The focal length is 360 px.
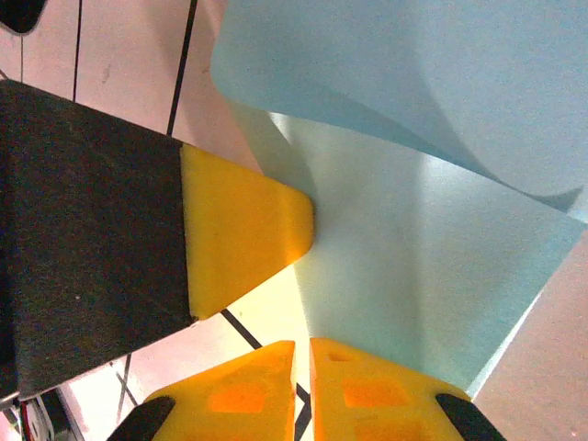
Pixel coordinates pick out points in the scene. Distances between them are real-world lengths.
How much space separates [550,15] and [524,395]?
0.228 ft

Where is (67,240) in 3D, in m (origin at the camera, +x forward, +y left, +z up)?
(0.064, 0.040, -0.003)

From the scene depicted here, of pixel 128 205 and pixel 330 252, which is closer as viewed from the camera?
pixel 128 205

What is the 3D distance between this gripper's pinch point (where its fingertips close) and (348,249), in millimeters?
30

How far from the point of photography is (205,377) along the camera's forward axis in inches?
2.81

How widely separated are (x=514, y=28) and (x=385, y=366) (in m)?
0.068

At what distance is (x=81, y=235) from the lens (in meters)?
0.065

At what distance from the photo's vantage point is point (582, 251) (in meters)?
0.062

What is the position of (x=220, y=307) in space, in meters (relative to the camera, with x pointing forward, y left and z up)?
(0.073, 0.015, -0.017)

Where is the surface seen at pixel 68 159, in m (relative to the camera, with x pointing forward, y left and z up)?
(0.064, 0.040, 0.012)

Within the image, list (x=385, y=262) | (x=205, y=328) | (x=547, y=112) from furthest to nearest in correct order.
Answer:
(x=205, y=328), (x=385, y=262), (x=547, y=112)

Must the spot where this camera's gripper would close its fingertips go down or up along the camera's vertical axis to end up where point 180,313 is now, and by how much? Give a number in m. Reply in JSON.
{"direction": "up", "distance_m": 0.017}

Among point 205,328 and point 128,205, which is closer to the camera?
point 128,205

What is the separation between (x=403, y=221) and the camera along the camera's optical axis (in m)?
0.083

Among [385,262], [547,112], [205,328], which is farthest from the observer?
[205,328]

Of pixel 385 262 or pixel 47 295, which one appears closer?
pixel 47 295

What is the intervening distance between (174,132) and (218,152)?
0.028 metres

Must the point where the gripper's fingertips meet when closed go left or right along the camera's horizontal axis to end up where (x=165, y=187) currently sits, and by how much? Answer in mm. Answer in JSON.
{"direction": "left", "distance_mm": 26}

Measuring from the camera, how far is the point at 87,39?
0.596 ft

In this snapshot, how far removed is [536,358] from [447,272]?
0.022m

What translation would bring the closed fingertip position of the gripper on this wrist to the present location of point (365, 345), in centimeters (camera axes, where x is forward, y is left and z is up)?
(0.0, -1.6, 0.3)

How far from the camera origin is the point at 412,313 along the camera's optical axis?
3.30 inches

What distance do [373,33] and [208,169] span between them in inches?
1.94

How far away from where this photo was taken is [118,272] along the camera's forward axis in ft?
0.218

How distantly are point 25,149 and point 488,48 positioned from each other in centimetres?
8.6

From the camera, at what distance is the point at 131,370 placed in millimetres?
191

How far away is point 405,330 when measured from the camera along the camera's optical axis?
85 mm
